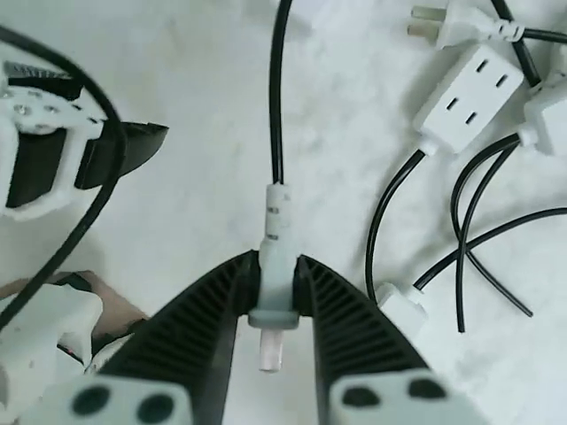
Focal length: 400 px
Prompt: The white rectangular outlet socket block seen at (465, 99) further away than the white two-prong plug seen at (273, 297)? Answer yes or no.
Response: Yes.

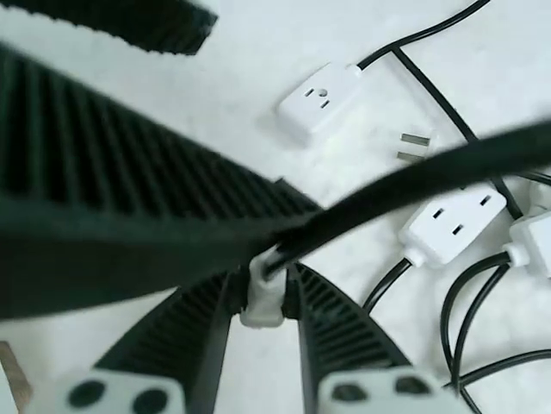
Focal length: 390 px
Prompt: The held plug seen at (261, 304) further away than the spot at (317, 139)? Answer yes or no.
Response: No.

